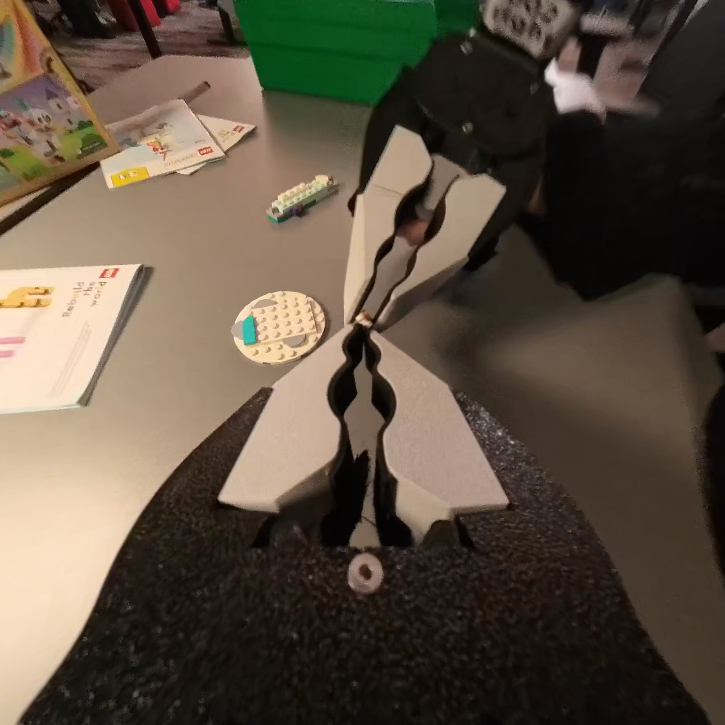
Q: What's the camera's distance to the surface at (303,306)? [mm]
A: 220 mm
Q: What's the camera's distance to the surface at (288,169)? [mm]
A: 340 mm
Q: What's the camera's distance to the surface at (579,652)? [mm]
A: 42 mm
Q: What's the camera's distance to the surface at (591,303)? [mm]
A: 227 mm
